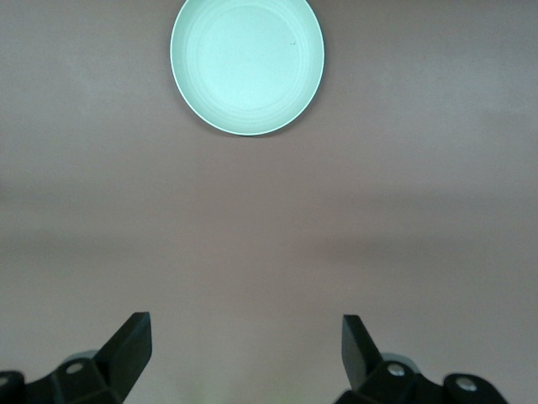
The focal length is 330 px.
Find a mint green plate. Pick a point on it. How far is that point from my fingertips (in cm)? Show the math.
Where the fingertips would meet: pixel (249, 321), depth ≈ 16.4 cm
Mint green plate: pixel (247, 58), depth ≈ 49.7 cm
Ahead = object depth - fingertip depth = 49.7 - 16.4 = 33.3 cm
Right of the fingertips ≈ -2.5 cm
Down from the fingertips ≈ -28.1 cm
Total distance = √(ahead² + right² + down²) = √(33.3² + (-2.5)² + (-28.1)²) = 43.6 cm
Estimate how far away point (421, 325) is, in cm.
61.3
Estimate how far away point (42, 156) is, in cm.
52.7
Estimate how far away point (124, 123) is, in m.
0.518
